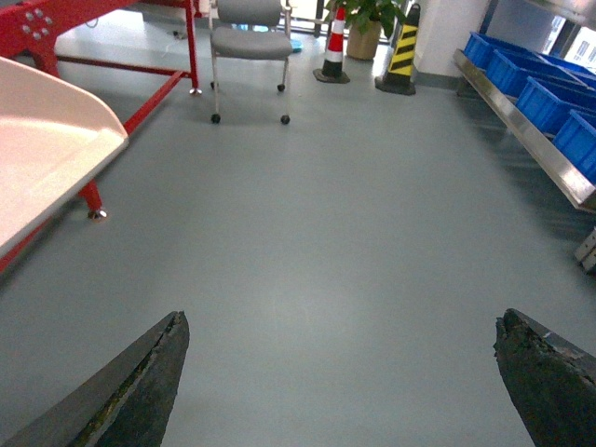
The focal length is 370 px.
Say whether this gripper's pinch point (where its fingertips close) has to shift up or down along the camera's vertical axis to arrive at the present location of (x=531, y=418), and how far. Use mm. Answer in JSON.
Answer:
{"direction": "down", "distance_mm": 21}

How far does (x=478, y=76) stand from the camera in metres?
2.584

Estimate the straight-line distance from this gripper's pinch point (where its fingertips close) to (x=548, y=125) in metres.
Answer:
2.241

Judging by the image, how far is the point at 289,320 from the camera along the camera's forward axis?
1323mm

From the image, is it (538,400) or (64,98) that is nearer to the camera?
(538,400)

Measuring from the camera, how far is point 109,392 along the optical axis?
6.9cm

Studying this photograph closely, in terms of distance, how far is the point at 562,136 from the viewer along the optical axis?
5.766ft

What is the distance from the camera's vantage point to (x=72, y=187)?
0.887 feet

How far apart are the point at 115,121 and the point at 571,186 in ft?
6.067

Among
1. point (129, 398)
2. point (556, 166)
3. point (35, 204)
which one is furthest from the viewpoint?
point (556, 166)

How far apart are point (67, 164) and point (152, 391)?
0.848 feet

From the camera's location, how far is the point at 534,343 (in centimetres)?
8.3

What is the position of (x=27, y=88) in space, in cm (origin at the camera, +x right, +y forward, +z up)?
(-22.2, 29.8, 11.4)

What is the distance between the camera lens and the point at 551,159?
1750 millimetres

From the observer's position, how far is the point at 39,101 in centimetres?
30.3

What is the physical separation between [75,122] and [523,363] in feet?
1.149

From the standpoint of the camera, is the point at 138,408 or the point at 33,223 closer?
the point at 138,408

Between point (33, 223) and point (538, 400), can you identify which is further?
point (33, 223)

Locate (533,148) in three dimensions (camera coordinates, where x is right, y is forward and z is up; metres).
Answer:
(1.165, 1.889, 0.421)

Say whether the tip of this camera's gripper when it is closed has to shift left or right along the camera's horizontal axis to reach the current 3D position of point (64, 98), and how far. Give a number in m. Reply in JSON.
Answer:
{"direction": "left", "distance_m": 0.203}

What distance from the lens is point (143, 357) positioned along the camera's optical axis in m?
0.079

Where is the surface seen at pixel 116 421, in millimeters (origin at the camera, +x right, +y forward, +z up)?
(-35, 69, -35)

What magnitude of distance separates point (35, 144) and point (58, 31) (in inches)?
46.84

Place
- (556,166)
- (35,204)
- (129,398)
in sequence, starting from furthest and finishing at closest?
1. (556,166)
2. (35,204)
3. (129,398)

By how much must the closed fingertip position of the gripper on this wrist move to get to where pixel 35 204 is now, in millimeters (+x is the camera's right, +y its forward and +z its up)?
(-188, 147, 41)

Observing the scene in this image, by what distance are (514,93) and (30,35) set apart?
2.408m

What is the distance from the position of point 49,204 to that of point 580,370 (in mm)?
293
